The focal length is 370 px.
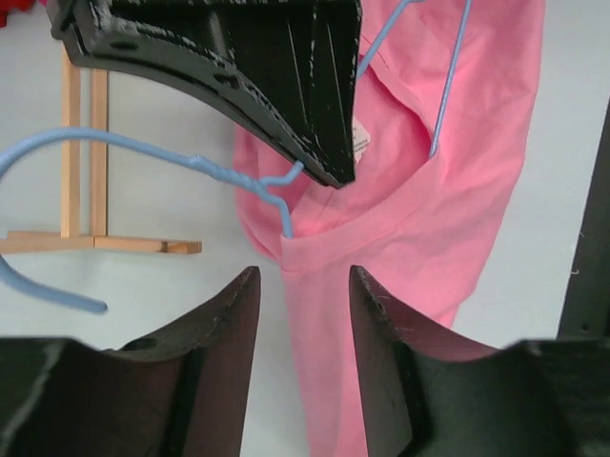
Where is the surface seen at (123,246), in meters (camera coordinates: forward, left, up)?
(0.395, 0.197, -0.016)

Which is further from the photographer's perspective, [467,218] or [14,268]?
[14,268]

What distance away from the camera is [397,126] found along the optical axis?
307mm

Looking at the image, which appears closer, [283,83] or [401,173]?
[283,83]

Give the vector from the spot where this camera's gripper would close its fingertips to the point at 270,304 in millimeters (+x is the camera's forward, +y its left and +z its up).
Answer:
(210, 35, -52)

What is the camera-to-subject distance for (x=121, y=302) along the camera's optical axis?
42.4 cm

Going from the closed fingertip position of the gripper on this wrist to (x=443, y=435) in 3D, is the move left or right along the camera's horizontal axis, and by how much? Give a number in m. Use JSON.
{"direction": "right", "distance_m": 0.022}

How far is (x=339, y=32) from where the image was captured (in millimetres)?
156

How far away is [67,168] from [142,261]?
0.122 m

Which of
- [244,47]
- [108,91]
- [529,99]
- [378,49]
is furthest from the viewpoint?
[108,91]

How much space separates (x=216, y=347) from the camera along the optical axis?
0.251 ft

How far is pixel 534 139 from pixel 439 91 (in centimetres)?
8.0

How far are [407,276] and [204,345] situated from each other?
0.235 metres

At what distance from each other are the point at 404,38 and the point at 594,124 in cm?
15.3

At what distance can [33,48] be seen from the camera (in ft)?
1.538

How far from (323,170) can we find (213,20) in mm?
77

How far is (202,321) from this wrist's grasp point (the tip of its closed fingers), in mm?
64

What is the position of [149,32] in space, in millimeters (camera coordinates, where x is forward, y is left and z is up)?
(112, 48, 60)

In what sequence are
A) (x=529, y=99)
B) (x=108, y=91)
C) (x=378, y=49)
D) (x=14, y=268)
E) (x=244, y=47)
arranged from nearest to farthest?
(x=244, y=47) → (x=529, y=99) → (x=378, y=49) → (x=108, y=91) → (x=14, y=268)

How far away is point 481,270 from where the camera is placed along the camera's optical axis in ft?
0.925

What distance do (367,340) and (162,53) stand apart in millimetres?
114

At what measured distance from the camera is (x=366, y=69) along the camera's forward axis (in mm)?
300

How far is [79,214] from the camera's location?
0.397 metres

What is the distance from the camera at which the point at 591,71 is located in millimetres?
270

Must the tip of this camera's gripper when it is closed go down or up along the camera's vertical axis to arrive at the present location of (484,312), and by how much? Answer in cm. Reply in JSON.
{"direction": "down", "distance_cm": 4.7}

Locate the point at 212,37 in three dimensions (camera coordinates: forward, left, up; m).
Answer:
(0.124, 0.032, 0.065)

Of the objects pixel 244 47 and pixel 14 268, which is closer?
pixel 244 47
